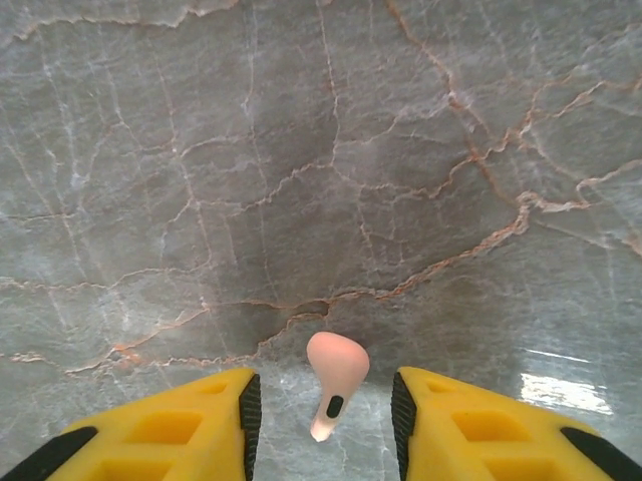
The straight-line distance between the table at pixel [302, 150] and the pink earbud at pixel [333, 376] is 5.7 cm.
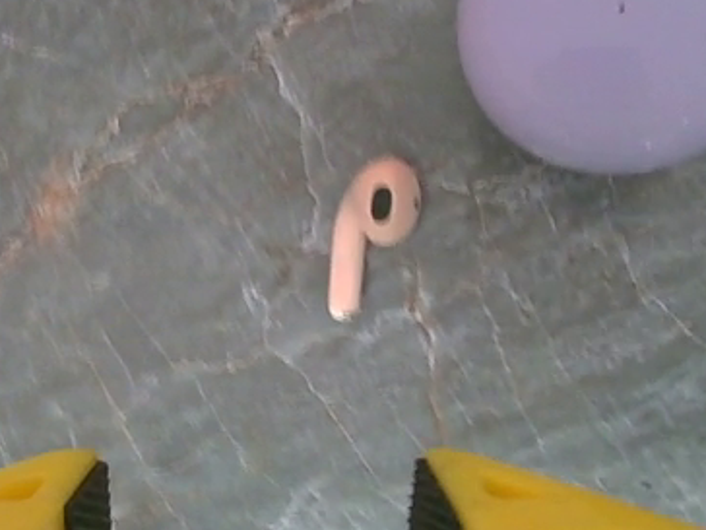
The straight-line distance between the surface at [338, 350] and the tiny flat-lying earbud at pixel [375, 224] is 3.2 cm.
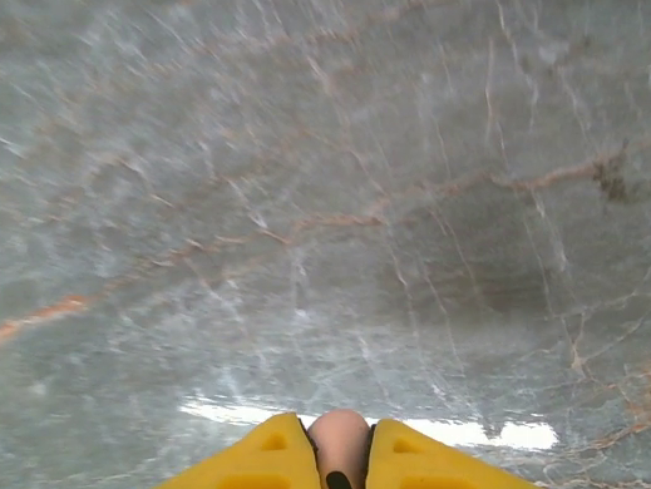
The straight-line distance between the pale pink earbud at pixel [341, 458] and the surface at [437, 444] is 1.6 cm.
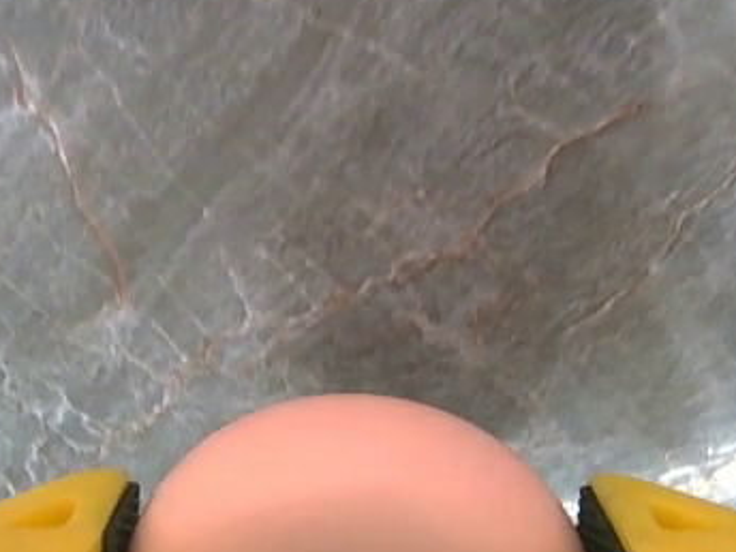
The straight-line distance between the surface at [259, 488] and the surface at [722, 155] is 7.3 cm.
